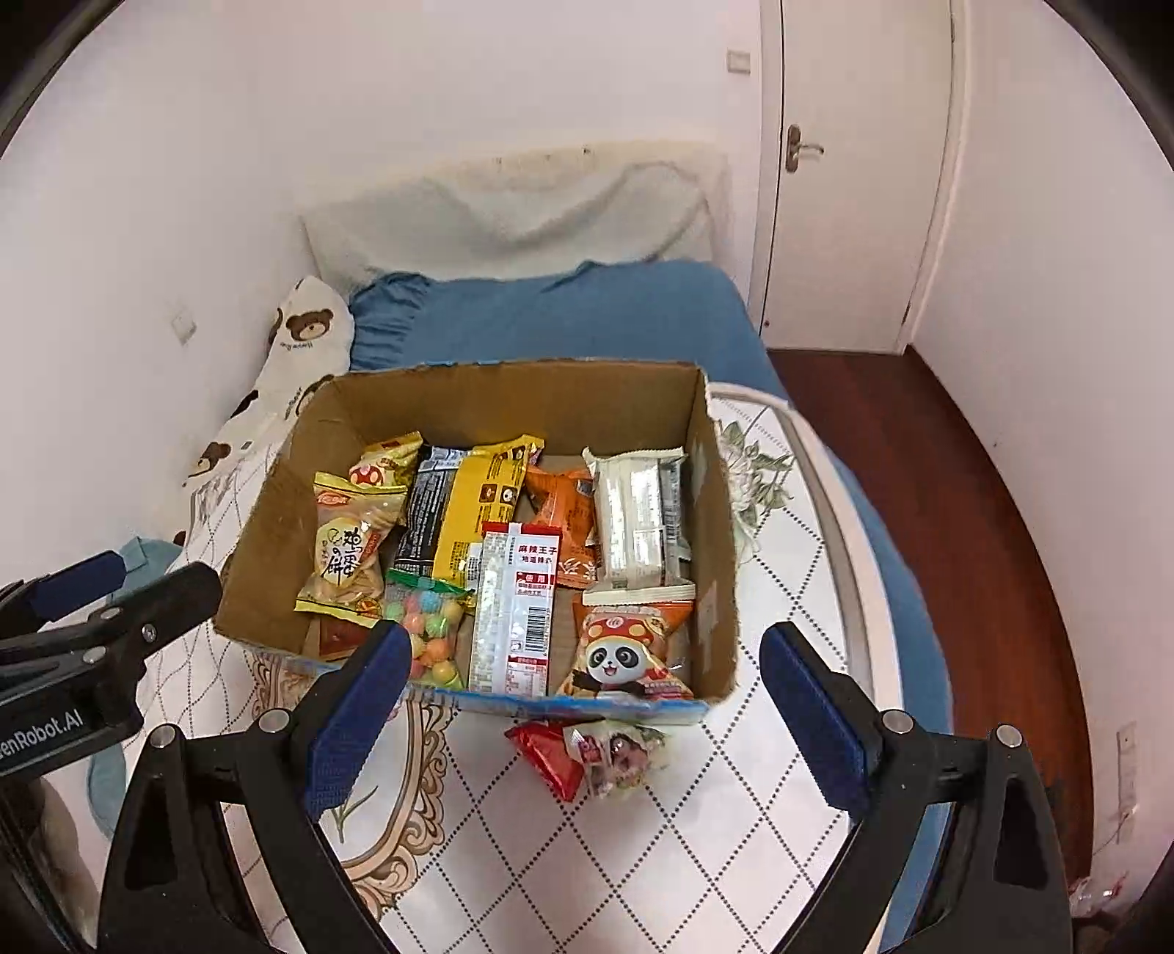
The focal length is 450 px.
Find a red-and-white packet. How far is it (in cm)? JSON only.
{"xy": [519, 558], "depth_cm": 31.3}
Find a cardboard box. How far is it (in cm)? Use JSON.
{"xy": [601, 405], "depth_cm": 36.4}
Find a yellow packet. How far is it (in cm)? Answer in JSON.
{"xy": [486, 485], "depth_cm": 35.4}
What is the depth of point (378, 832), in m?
0.243
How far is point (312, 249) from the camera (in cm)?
128.6
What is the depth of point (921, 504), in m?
1.260
